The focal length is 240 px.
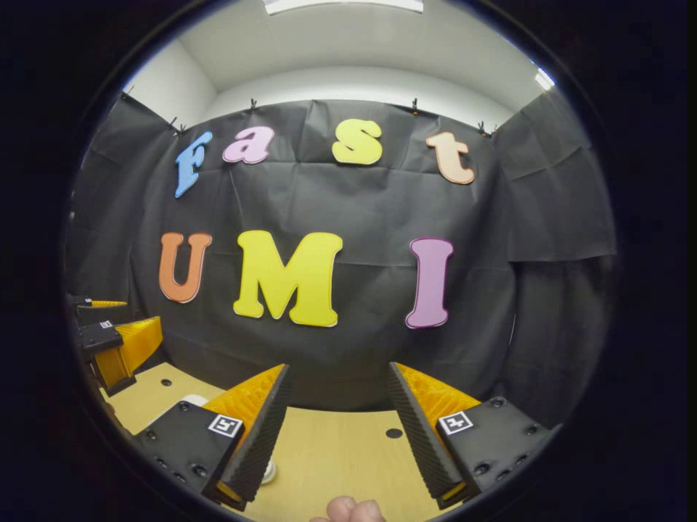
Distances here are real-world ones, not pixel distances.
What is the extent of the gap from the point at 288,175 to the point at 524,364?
4.002 feet

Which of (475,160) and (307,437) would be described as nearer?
(307,437)

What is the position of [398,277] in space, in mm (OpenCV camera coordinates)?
(155, 54, 725)

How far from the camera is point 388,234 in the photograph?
0.748 m

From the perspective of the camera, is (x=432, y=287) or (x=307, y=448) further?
(x=432, y=287)

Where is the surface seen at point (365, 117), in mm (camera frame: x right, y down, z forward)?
(79, -674, 812)

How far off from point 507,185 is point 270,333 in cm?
120.1

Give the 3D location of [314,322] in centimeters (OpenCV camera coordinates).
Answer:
(-10.3, 21.2, 70.8)

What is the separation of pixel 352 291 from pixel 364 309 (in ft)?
0.235

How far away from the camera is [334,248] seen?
2.413 ft

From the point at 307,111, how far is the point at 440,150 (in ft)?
1.832

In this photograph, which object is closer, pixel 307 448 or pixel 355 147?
pixel 307 448

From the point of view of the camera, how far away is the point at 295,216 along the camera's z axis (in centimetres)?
74.3

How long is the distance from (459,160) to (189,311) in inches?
48.88

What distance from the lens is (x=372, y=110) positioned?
0.818m

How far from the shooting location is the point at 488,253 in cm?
78.8

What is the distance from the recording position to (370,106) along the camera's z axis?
0.820m

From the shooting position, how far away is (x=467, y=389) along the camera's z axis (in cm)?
70.6

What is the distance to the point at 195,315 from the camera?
28.34 inches

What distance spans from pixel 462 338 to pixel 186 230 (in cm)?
110.8

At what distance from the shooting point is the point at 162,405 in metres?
0.442
